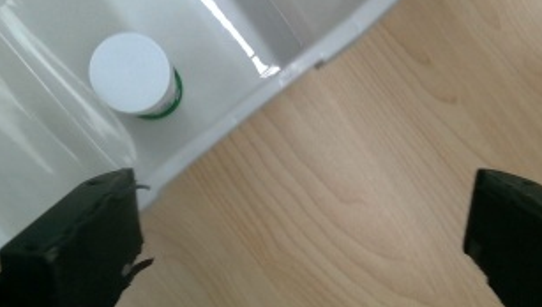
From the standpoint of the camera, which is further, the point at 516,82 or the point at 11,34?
the point at 516,82

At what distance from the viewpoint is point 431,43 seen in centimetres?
26.5

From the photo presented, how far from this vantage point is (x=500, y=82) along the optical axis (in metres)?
0.270

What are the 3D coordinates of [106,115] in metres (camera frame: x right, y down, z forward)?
(-0.104, -0.024, 0.244)

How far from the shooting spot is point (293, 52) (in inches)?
9.96

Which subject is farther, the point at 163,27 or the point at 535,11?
the point at 535,11

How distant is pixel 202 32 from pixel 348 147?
4.80 inches

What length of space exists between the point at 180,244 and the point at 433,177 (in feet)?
0.587

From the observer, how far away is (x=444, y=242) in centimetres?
26.9

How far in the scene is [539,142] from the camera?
0.900 ft

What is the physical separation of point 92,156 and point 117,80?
79 mm

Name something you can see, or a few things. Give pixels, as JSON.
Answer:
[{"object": "green band", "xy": [179, 94]}]

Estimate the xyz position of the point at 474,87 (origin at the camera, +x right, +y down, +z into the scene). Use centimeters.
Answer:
(14.2, -4.6, 26.9)

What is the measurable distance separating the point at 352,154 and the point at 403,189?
0.145ft

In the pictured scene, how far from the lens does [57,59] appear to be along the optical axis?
0.240 m

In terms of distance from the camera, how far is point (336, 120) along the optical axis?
260 millimetres

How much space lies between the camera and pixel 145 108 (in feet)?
0.617
